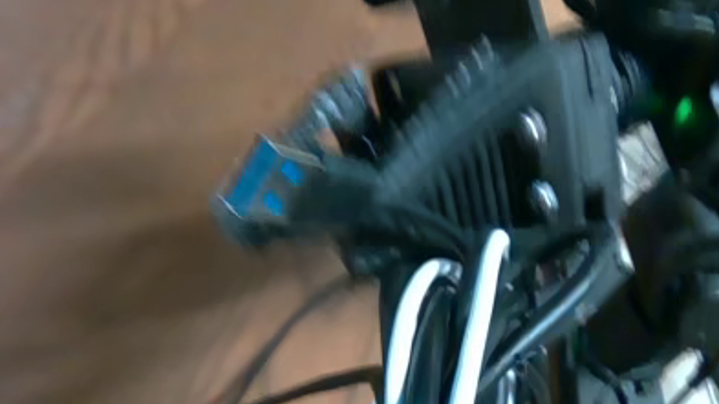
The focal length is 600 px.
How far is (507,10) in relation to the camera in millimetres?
201

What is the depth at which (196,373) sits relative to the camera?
1.140ft

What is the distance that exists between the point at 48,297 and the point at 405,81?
0.268m

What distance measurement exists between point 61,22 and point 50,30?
1.8 centimetres

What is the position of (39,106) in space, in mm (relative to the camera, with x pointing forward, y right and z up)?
(470, -238, 71)

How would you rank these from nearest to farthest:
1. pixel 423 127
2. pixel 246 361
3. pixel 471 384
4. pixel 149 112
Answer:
pixel 471 384, pixel 423 127, pixel 246 361, pixel 149 112

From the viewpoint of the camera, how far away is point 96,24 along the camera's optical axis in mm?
566

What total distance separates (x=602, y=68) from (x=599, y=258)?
6.3 cm

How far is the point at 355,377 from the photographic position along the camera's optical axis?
369 millimetres

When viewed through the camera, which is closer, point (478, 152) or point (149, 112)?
point (478, 152)

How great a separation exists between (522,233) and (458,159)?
2.8 cm

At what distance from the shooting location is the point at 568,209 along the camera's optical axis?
0.541 feet

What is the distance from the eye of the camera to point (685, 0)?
21.2cm

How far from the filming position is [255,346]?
0.370 metres

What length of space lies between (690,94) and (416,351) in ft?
0.720

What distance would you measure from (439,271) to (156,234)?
13.77 inches

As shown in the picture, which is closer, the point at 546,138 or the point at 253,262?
the point at 546,138

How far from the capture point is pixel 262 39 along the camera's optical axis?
628mm

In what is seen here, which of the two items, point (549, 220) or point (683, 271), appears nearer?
point (549, 220)

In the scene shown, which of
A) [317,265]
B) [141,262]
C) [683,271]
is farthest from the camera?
[317,265]

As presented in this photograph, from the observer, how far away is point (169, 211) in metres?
0.430

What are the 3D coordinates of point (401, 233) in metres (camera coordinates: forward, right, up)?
(0.151, 0.011, -0.008)

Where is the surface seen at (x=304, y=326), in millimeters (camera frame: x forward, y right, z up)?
(388, -35, -81)
